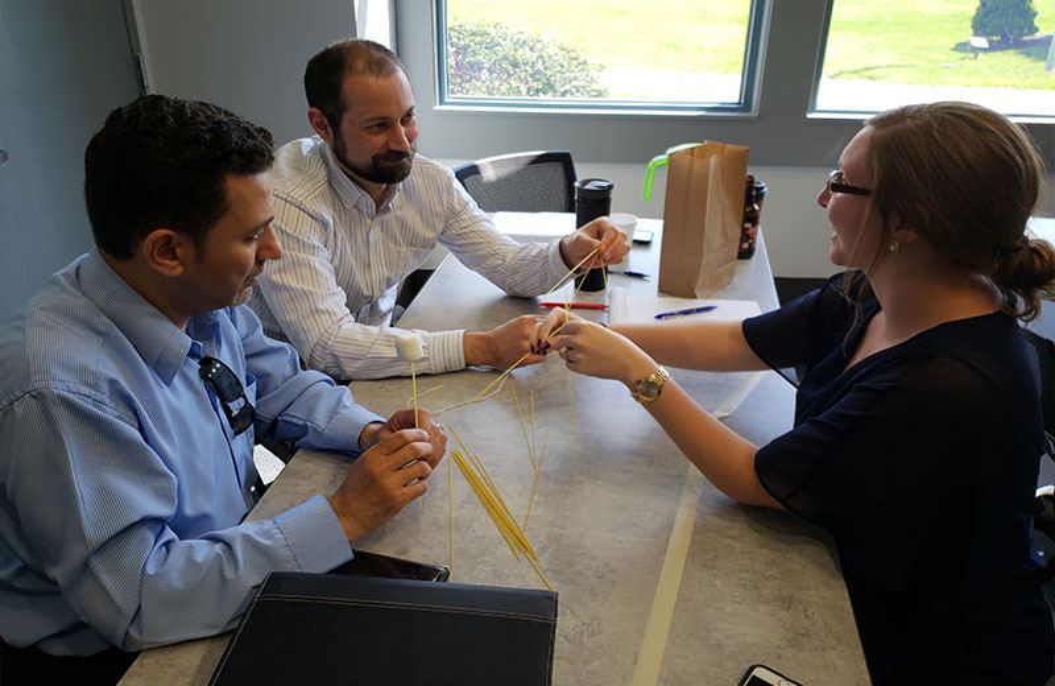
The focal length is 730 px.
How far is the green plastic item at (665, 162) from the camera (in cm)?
202.7
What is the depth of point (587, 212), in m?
2.066
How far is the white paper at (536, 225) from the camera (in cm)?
252.1
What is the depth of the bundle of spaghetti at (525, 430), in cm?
135.2
